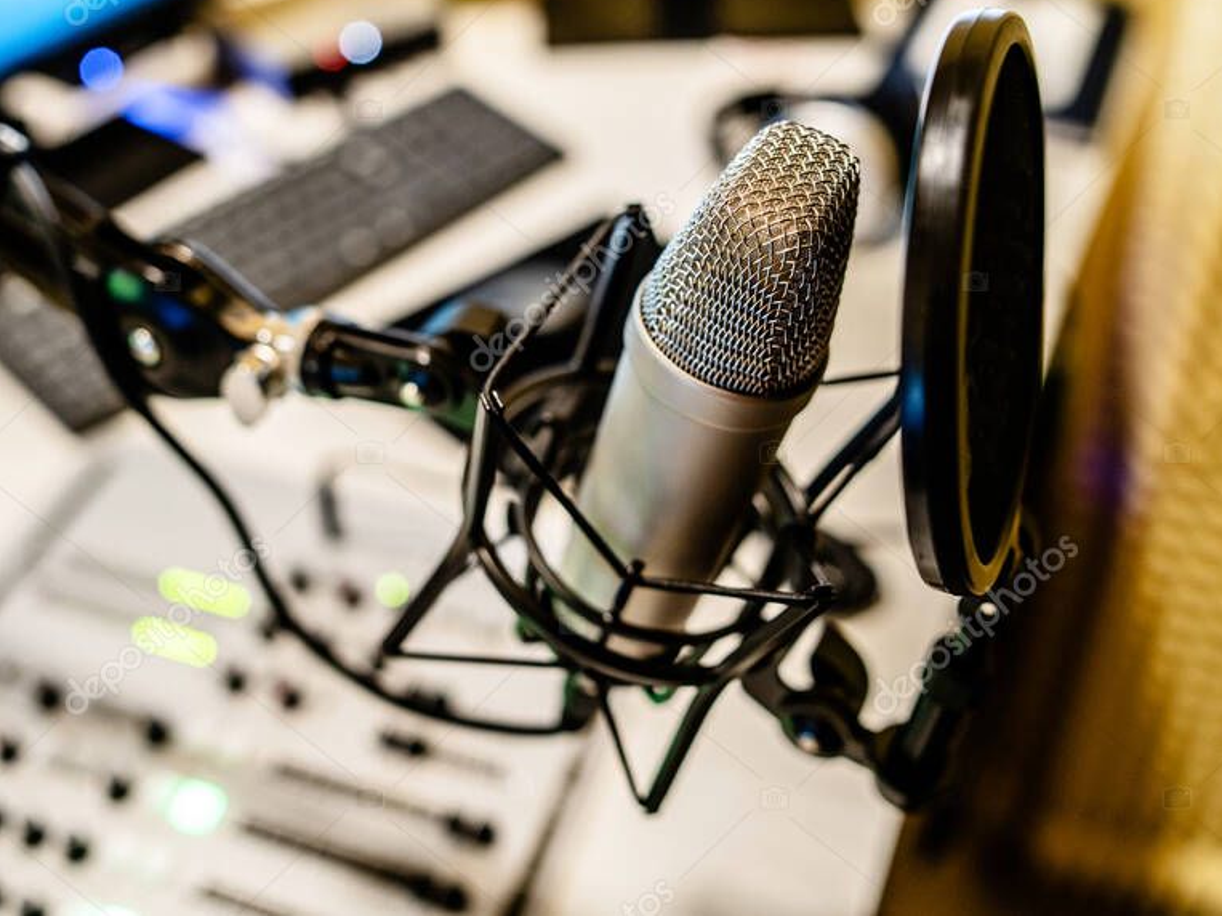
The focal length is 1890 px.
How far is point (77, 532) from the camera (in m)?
0.917
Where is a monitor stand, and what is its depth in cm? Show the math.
Location: (697, 0)
Endpoints: (543, 4), (848, 0)
Apparent span = √((848 - 543)² + (4 - 0)²) = 305 px
Real span ≈ 21.7 cm
Distance = focal length · real span / apparent span = 1890 · 21.7 / 305 = 134.5 cm
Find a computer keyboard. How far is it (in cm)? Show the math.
Location: (298, 231)
Endpoints: (8, 369), (521, 127)
Apparent span = √((521 - 8)² + (369 - 127)²) = 567 px
Real span ≈ 33.7 cm
Distance = focal length · real span / apparent span = 1890 · 33.7 / 567 = 112.3 cm
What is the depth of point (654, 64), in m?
1.299
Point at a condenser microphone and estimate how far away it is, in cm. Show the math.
Location: (713, 373)
Endpoints: (615, 644), (812, 133)
Apparent span = √((812 - 615)² + (644 - 133)²) = 548 px
Real span ≈ 16.4 cm
Distance = focal length · real span / apparent span = 1890 · 16.4 / 548 = 56.6 cm
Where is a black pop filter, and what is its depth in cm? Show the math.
Location: (974, 305)
Endpoints: (960, 590), (988, 10)
Apparent span = √((988 - 960)² + (590 - 10)²) = 581 px
Real span ≈ 16.8 cm
Distance = focal length · real span / apparent span = 1890 · 16.8 / 581 = 54.7 cm
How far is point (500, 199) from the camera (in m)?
1.160
